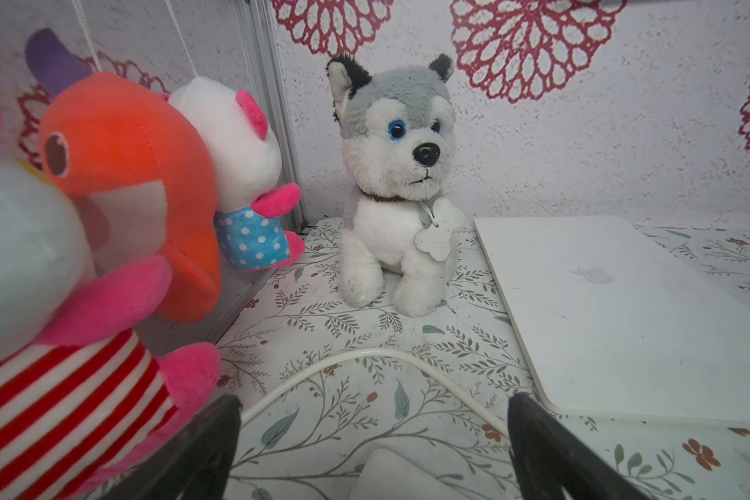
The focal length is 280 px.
the husky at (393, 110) L/R of the gripper ... Right.
forward fingertip travel left to the husky ... 0.180 metres.
